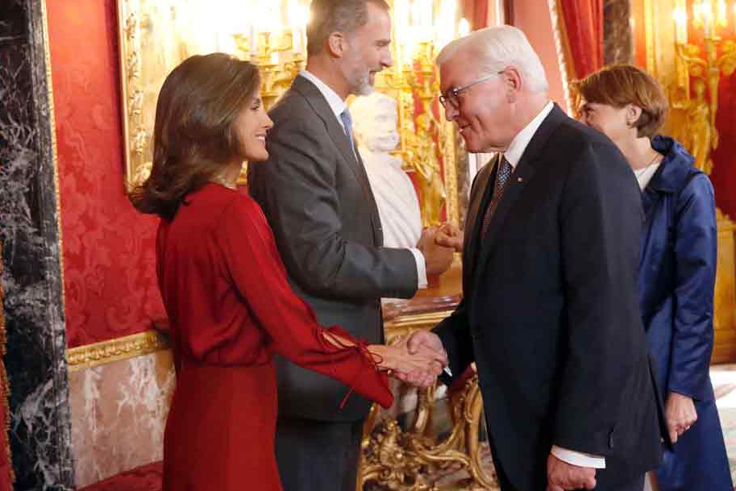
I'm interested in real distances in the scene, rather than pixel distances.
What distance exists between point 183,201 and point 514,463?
93cm

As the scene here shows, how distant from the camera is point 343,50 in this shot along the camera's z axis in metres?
2.99

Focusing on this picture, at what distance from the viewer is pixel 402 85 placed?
5.82 m

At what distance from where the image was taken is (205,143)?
251cm

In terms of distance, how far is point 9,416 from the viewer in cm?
373

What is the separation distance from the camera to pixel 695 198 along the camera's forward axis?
126 inches

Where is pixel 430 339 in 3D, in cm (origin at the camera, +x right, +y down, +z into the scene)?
(16, 23, 272)

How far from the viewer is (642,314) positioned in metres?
3.27

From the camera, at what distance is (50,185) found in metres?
3.85

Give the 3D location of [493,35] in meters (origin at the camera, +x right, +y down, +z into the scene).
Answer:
(0.27, -0.45, 2.38)

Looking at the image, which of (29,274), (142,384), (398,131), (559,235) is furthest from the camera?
(398,131)

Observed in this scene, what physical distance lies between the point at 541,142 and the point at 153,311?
2.71 m

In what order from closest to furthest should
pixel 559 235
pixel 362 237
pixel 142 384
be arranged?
pixel 559 235 < pixel 362 237 < pixel 142 384

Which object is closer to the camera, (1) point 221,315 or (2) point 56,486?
(1) point 221,315

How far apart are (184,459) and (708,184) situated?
1.76 m

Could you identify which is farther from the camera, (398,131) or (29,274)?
(398,131)

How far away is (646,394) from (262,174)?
112cm

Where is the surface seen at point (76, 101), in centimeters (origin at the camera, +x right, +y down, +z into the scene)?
(-113, -56, 431)

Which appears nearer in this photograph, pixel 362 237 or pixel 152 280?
pixel 362 237

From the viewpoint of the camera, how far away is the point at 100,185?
4415 mm

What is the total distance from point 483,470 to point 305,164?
317 centimetres

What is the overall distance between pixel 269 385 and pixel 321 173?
23.3 inches

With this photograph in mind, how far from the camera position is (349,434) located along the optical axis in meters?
3.03
